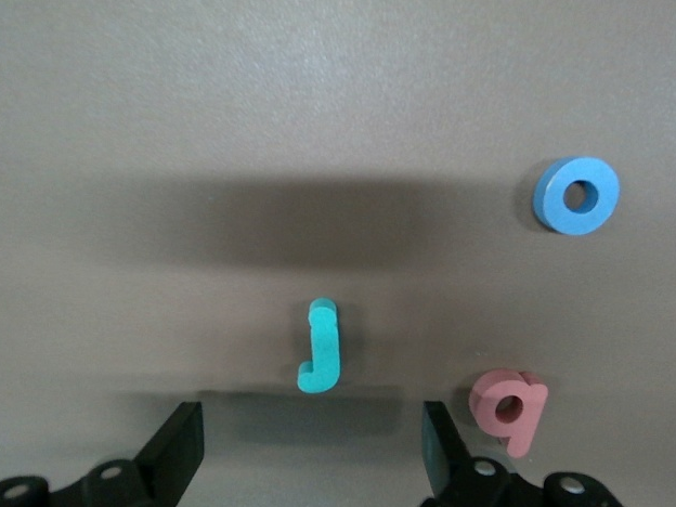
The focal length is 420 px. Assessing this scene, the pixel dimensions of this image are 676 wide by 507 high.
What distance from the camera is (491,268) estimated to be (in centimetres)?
14.6

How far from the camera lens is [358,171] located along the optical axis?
5.35 inches

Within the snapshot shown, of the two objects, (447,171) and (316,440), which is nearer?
(447,171)

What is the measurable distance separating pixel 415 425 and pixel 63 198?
148mm

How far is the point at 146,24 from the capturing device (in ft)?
0.403

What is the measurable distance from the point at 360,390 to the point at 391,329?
2.7cm

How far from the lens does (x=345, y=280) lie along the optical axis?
14.5 centimetres

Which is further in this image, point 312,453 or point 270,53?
point 312,453

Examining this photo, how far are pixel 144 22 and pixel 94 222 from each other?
64 millimetres

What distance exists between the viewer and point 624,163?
5.44 inches

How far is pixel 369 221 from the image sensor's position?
140 mm

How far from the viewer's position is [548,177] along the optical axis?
13.4 centimetres

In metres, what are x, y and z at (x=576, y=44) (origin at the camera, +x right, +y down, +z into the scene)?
(0.073, -0.064, 0.128)

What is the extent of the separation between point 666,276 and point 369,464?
0.430ft

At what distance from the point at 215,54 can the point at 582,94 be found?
0.115 metres

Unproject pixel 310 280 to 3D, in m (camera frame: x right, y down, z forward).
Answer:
(-0.010, 0.009, 0.145)

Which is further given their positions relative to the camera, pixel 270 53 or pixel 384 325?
pixel 384 325

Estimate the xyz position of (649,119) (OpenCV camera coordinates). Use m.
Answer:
(0.101, -0.043, 0.135)

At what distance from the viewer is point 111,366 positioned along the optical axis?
151 mm

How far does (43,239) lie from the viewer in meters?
0.138

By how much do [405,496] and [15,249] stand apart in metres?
0.172
